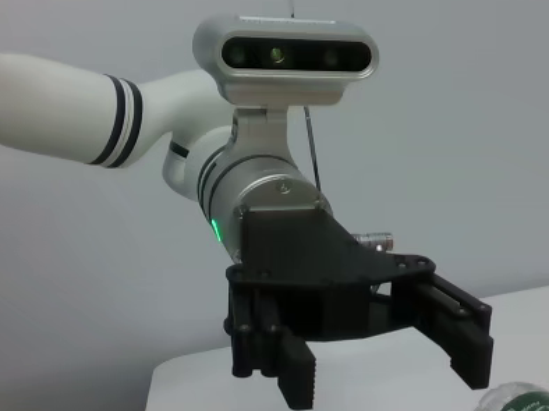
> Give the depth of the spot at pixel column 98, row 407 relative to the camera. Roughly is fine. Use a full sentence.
The spot at pixel column 98, row 407 appears at a camera distance of 0.90 meters.
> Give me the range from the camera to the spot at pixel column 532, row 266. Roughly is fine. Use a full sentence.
In camera coordinates, the spot at pixel column 532, row 266 has a depth of 0.90 meters.
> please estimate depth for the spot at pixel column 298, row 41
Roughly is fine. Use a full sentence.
The picture puts the spot at pixel column 298, row 41 at a depth of 0.44 meters.
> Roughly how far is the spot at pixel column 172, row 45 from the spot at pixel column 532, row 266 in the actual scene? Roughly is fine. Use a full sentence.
The spot at pixel column 172, row 45 and the spot at pixel column 532, row 266 sit about 0.44 meters from each other.
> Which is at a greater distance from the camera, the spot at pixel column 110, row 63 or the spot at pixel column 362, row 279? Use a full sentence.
For the spot at pixel column 110, row 63 versus the spot at pixel column 362, row 279, the deeper object is the spot at pixel column 110, row 63.
